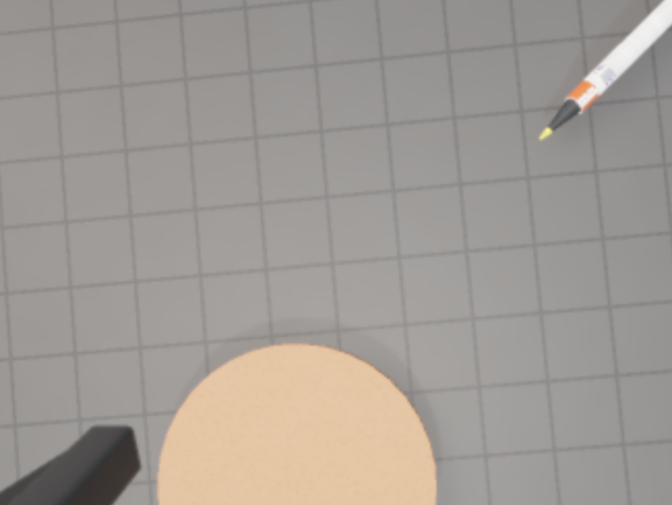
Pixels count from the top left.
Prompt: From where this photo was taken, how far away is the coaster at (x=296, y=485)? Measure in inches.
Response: around 7.2 inches

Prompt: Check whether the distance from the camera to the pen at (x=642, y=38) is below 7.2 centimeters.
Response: no

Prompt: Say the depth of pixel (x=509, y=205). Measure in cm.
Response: around 18.2 centimeters

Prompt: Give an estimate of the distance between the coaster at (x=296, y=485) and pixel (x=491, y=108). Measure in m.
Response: around 0.157 meters

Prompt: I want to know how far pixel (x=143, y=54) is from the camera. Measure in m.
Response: around 0.211 meters

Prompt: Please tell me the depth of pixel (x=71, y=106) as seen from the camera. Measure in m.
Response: around 0.214 meters

